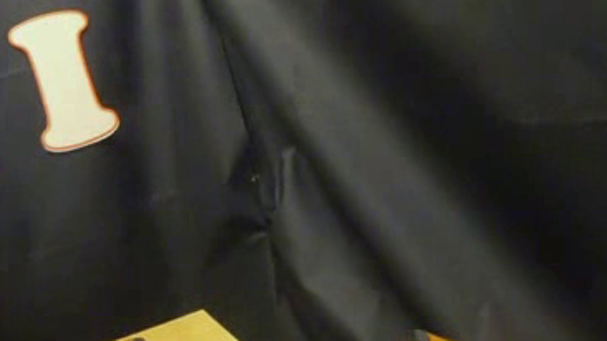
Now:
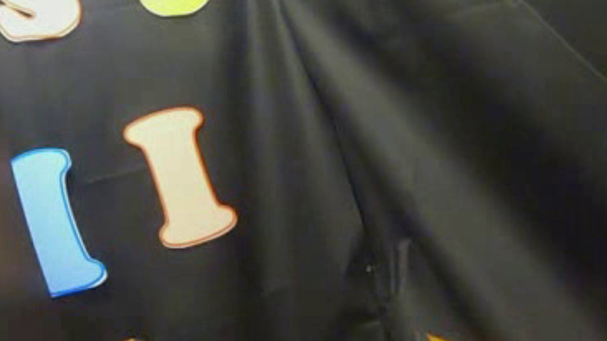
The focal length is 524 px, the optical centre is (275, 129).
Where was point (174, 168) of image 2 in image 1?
[58, 70]
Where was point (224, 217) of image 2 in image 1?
[107, 120]
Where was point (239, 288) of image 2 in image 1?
[123, 197]
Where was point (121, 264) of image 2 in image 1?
[2, 168]
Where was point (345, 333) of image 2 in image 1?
[231, 245]
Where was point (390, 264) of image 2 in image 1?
[274, 173]
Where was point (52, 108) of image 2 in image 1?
out of view
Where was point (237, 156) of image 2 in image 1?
[122, 62]
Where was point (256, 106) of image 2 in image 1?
[143, 13]
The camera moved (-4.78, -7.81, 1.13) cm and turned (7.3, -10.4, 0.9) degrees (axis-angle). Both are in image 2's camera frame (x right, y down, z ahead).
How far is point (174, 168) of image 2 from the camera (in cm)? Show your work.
Same point in image 1: (58, 70)
Lens distortion: too large to triangulate
Depth by eye ≈ 105.6 cm
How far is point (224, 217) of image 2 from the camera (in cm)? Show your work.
Same point in image 1: (107, 120)
Lens distortion: too large to triangulate
Depth by eye ≈ 109.5 cm
